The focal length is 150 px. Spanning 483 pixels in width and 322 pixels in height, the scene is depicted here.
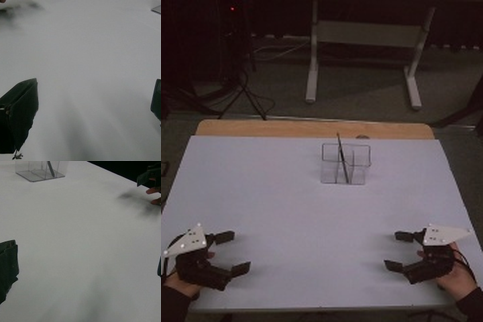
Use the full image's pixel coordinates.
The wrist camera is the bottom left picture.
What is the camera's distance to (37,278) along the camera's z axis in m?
0.151

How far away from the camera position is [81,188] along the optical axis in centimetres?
37.8

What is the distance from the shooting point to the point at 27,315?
122 millimetres

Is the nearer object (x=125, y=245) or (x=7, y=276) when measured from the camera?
(x=7, y=276)

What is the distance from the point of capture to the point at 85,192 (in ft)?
1.188

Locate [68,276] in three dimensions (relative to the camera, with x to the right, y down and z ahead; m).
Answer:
(-0.014, 0.040, 0.164)

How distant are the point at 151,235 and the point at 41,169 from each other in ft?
0.902

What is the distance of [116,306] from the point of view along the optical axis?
0.153m

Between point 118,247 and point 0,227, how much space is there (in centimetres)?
17.4

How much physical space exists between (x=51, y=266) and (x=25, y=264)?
0.029 m

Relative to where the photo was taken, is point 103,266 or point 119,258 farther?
point 119,258

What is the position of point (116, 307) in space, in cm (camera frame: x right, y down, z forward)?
(3.7, 6.9, 15.3)

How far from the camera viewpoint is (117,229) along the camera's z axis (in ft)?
0.892

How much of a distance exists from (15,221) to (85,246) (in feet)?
0.355

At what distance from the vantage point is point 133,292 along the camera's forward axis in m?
0.174

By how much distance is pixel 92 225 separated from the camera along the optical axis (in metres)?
0.260

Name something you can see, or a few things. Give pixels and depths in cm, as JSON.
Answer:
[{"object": "organiser", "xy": [41, 169], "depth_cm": 32.4}]

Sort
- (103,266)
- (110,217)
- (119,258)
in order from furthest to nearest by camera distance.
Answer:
(110,217) → (119,258) → (103,266)
